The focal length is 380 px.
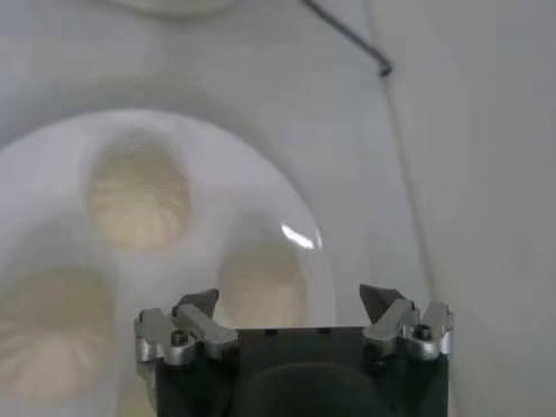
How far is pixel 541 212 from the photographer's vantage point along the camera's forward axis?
339 mm

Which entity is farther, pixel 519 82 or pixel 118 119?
pixel 519 82

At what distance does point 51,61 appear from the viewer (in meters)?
0.308

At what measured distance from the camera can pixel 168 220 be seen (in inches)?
12.59

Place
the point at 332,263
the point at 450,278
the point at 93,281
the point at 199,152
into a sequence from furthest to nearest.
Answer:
the point at 450,278, the point at 332,263, the point at 199,152, the point at 93,281

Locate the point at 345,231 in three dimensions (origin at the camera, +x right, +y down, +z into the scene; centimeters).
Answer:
(7.4, 2.5, 40.9)

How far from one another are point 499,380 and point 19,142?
483mm

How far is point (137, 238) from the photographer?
0.306 meters

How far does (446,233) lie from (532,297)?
116 millimetres

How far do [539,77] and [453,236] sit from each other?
0.592ft

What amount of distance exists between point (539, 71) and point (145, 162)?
1.193 ft

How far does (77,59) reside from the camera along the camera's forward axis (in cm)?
31.8

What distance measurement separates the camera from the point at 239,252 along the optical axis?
34.5 cm

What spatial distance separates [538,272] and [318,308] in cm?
20.8

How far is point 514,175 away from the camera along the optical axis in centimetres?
36.1

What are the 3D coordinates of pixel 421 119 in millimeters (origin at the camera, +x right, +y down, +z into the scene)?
(183, -113, 475)

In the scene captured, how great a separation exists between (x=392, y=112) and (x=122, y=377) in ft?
1.375

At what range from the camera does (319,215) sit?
398 mm

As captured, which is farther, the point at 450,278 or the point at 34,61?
the point at 450,278

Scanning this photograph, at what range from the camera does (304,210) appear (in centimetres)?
37.9

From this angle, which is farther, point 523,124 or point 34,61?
point 523,124

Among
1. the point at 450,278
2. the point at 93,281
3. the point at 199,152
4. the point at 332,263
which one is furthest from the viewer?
the point at 450,278

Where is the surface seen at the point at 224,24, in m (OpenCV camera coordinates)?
(-0.056, -0.193, 0.395)
